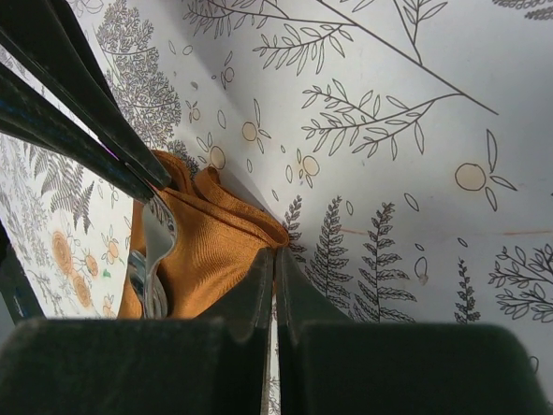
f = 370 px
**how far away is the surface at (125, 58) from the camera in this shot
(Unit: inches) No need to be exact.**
The depth is 8 inches.

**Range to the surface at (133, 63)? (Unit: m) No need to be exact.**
I'd estimate 0.20 metres.

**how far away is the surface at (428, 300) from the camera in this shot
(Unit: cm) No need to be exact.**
It's roughly 12 centimetres from the lens.

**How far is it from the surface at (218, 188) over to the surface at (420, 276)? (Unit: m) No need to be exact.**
Straight line: 0.09 metres.

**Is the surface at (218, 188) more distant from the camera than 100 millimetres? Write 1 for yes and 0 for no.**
1

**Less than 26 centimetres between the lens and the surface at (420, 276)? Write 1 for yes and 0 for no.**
1

